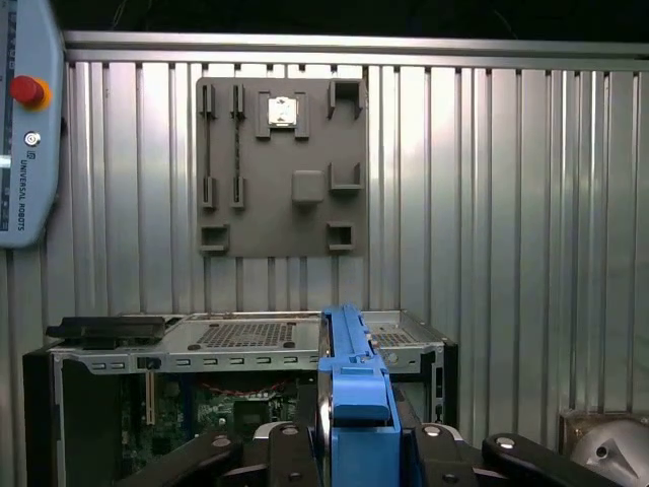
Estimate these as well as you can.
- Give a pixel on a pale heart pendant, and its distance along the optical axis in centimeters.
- This image doesn't seem to have a pale heart pendant in it.
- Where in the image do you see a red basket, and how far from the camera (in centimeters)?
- I don't see a red basket.
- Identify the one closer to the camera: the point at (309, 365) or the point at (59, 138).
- the point at (309, 365)
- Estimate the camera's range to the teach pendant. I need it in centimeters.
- 44.3 centimetres
